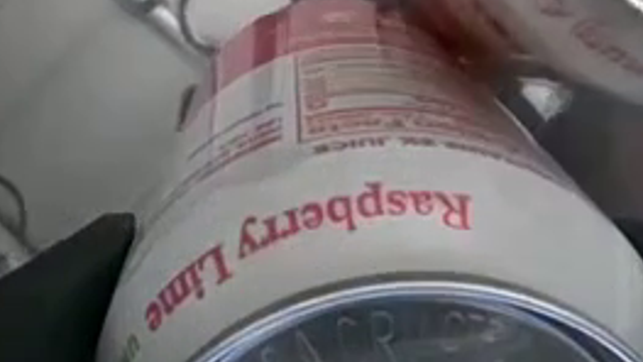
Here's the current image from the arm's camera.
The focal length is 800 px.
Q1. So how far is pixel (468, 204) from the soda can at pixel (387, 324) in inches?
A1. 0.6 inches.

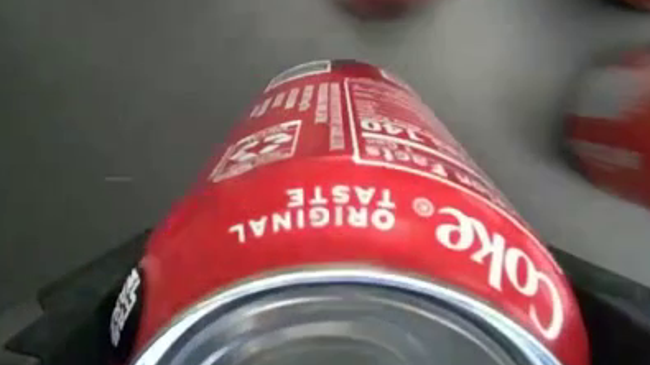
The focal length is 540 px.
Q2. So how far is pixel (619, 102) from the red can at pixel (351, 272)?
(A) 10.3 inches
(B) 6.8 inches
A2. (B) 6.8 inches

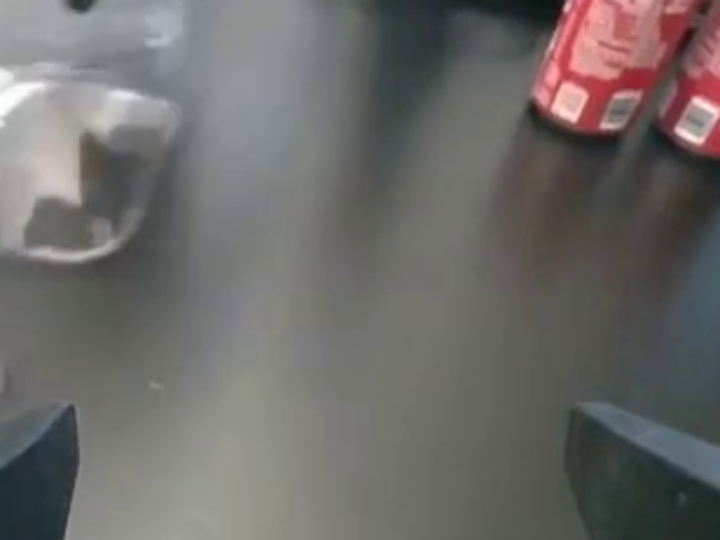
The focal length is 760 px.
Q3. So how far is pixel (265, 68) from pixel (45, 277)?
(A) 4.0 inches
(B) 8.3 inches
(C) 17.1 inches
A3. (B) 8.3 inches

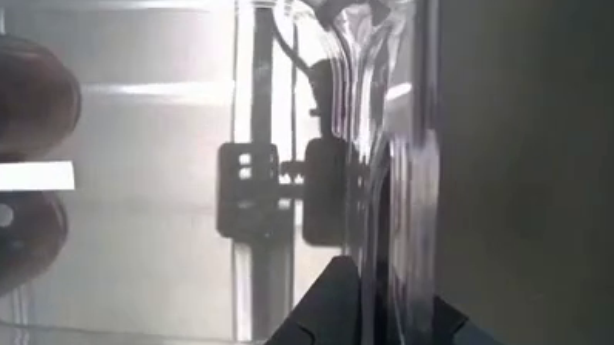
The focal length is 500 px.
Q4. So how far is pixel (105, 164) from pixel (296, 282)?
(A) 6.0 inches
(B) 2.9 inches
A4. (B) 2.9 inches

